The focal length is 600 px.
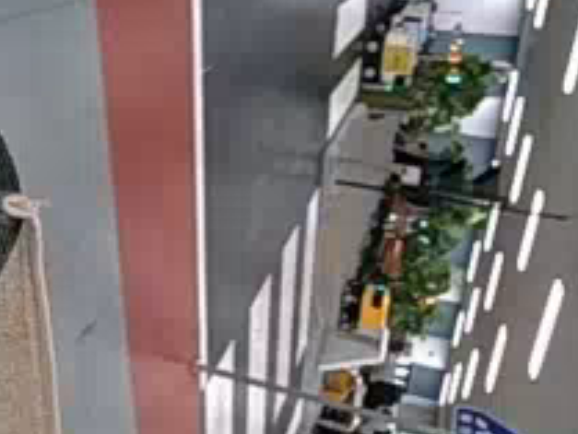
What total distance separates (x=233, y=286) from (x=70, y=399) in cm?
207.3

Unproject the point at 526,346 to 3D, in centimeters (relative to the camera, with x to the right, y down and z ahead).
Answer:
(300.3, 165.9, 806.5)

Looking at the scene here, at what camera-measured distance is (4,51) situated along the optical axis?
5.253ft

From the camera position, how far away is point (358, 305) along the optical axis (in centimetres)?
988.7

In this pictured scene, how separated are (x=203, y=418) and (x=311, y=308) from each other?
141.04 inches

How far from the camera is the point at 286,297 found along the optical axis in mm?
6066

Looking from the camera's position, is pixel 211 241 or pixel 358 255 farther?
pixel 358 255

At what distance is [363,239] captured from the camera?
38.769ft

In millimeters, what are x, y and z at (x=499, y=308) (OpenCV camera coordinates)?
(3382, 1484, 10237)

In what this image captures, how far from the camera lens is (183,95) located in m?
2.88

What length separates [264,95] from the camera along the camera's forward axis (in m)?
4.25

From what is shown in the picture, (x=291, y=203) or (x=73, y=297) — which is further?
(x=291, y=203)

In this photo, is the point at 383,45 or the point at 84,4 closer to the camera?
the point at 84,4

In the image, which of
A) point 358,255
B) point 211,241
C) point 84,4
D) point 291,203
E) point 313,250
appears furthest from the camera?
point 358,255

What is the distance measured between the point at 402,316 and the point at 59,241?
30.356 ft

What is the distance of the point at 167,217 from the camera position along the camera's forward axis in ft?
9.60

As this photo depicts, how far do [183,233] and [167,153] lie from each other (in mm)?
549

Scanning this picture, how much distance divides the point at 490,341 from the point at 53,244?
31.788 feet

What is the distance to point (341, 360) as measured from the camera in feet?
25.01

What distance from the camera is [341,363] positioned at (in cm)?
759.5

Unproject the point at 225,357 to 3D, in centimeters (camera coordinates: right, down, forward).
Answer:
(-47.7, 103.5, 439.6)

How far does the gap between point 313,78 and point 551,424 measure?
4082mm

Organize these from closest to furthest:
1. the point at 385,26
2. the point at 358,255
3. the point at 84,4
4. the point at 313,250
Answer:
the point at 84,4 < the point at 313,250 < the point at 385,26 < the point at 358,255
